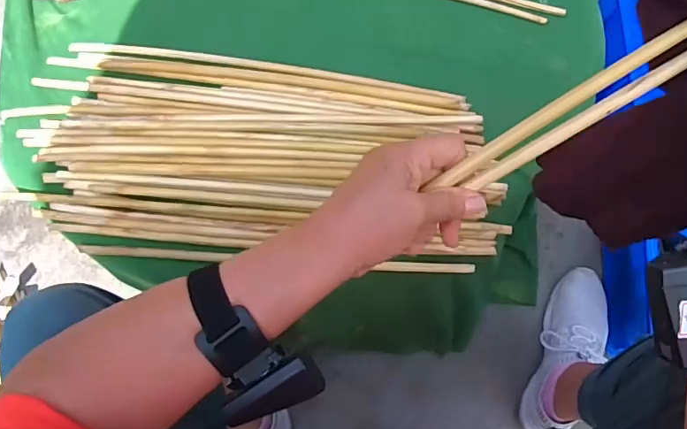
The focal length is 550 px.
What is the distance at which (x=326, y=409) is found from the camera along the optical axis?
2.437ft

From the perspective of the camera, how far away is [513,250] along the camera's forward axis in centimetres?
78.3

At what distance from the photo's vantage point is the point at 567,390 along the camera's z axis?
2.097 ft

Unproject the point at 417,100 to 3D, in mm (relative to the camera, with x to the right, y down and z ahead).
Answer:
(83, -132, 617)

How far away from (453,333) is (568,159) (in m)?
0.336

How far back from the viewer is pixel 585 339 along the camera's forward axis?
0.676m

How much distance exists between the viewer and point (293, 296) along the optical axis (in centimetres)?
30.8

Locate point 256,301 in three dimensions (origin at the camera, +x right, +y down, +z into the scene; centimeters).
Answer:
(-5.0, 4.8, 30.5)

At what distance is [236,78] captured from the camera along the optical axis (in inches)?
24.37

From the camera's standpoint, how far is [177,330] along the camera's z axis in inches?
11.54

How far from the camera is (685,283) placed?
0.255 metres

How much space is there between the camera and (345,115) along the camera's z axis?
1.979 ft

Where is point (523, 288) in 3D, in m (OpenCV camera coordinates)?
(0.261, 0.110, 0.760)
